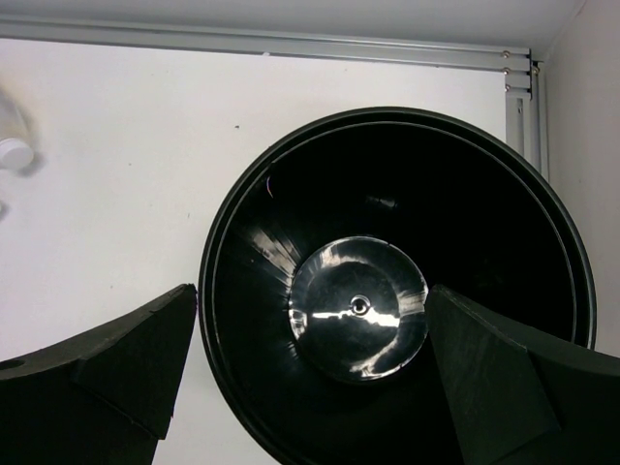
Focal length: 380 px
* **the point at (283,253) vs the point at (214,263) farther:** The point at (283,253)
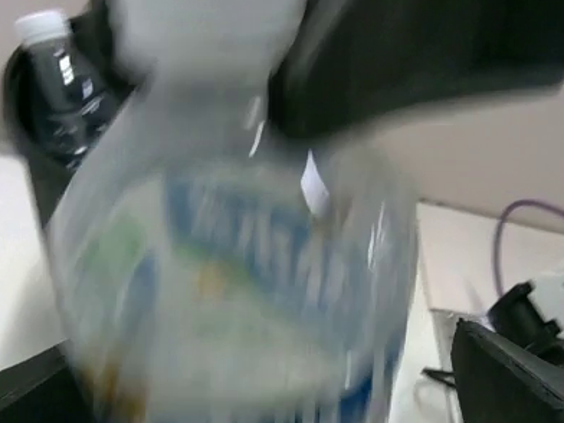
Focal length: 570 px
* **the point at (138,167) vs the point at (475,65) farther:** The point at (475,65)
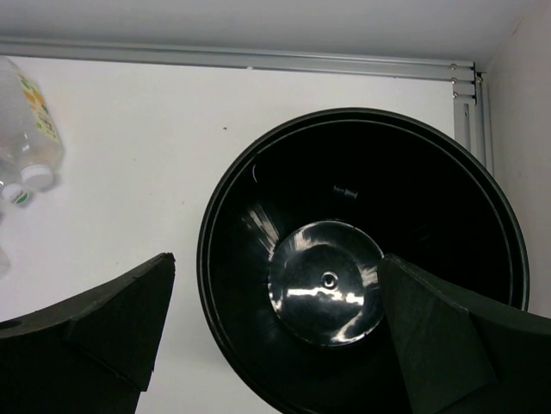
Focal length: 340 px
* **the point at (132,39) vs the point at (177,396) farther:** The point at (132,39)
